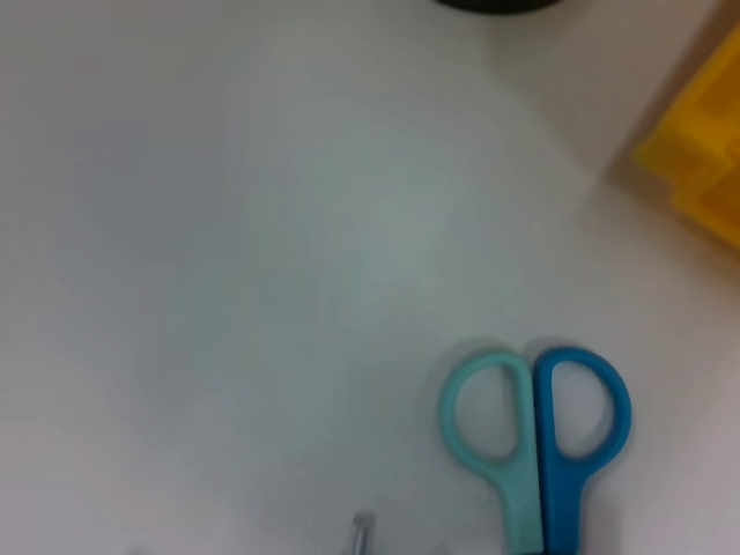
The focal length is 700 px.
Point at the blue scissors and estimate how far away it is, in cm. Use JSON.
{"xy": [538, 480], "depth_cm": 18.9}
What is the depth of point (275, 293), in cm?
20.0
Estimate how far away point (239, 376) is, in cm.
19.6
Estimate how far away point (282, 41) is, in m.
0.210
